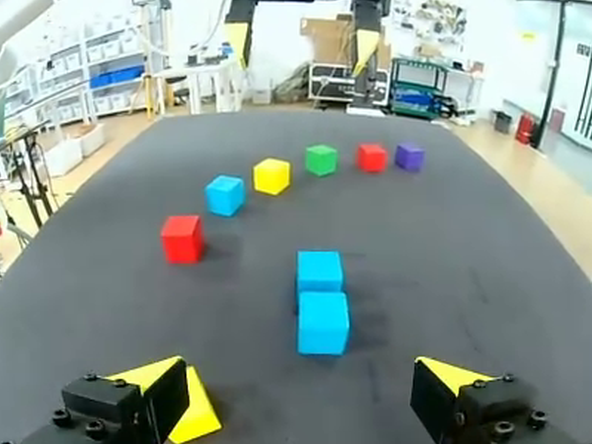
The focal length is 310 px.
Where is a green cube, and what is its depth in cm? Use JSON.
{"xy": [320, 156], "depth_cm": 38.6}
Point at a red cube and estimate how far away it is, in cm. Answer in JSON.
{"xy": [181, 234], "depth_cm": 24.3}
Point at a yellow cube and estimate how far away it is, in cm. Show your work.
Pixel: (274, 173)
Edge pixels: (253, 176), (290, 176)
Size in pixels = 290 - 253 = 37 px
Real size: about 4.3 cm
Distance from the camera = focal length * real size / size in pixels = 310 * 4.3 / 37 = 36.0 cm
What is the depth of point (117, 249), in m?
0.27
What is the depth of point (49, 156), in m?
2.05
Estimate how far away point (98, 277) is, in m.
0.24
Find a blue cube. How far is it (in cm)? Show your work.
Pixel: (323, 318)
Edge pixels: (324, 293), (324, 354)
Size in pixels = 354 - 293 = 61 px
Real size: about 4.0 cm
Distance from the camera = focal length * real size / size in pixels = 310 * 4.0 / 61 = 20.3 cm
